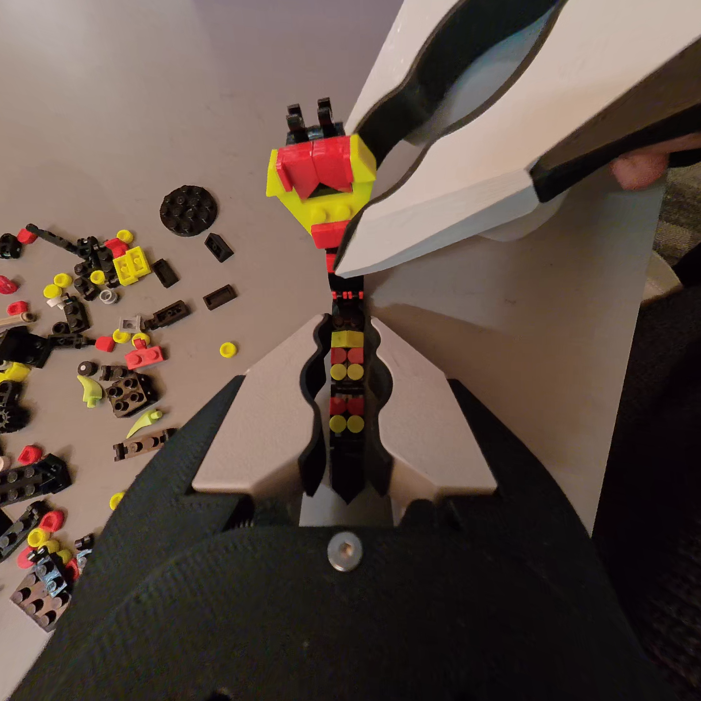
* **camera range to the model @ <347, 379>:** 14.1 centimeters.
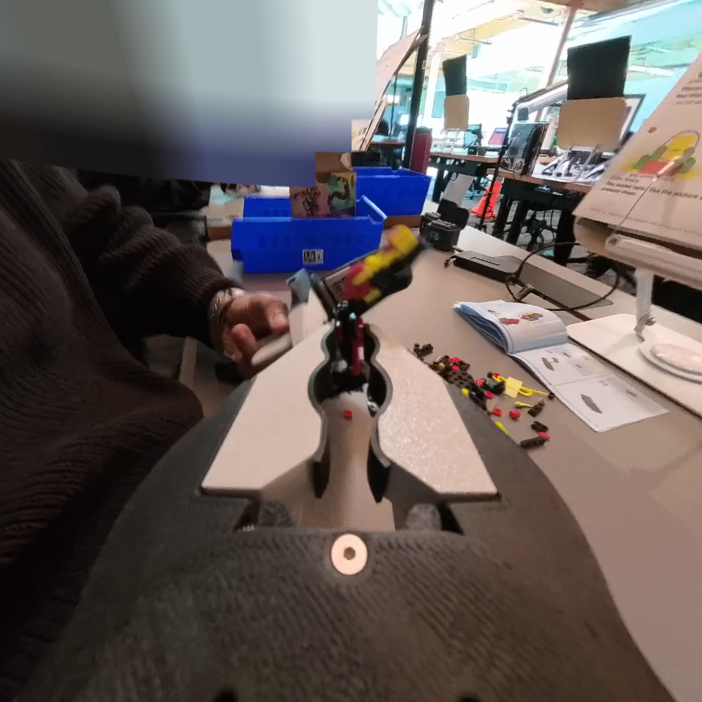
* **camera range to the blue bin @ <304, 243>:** 56.0 centimeters.
